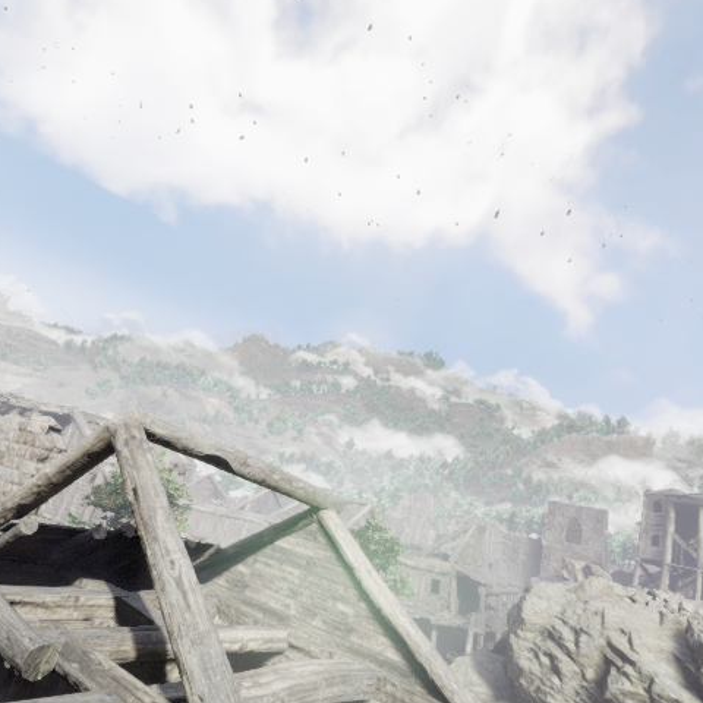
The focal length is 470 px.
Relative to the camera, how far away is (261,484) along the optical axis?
8.89 meters

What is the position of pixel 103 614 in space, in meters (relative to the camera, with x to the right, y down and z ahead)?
(-4.49, 4.83, 8.22)

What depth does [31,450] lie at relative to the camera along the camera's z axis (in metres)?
11.2

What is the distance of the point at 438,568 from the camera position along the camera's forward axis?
30.5m

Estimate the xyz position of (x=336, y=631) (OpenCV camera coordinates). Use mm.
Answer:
(-290, 5435, 8522)

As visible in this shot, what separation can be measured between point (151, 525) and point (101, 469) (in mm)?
22988

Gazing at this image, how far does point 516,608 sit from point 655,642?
5189 mm

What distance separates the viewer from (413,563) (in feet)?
104

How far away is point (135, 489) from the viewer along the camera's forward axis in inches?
236

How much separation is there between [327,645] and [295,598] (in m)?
1.23

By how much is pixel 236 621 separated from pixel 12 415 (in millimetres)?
7756

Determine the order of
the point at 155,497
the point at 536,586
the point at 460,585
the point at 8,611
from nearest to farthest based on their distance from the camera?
the point at 155,497 → the point at 8,611 → the point at 536,586 → the point at 460,585

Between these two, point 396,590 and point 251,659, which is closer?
point 251,659

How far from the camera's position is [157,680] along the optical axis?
7.03m

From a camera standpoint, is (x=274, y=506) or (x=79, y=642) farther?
(x=274, y=506)

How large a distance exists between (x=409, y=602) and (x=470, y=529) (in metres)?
7.52

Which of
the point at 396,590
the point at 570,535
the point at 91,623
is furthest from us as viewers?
the point at 570,535

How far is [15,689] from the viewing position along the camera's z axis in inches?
368

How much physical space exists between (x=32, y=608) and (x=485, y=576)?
3192cm

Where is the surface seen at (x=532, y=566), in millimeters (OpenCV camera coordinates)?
(20940, 25219, 51518)

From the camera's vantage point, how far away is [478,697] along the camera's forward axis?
1571 cm

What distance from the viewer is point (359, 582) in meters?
8.66

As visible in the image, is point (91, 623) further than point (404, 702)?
Yes
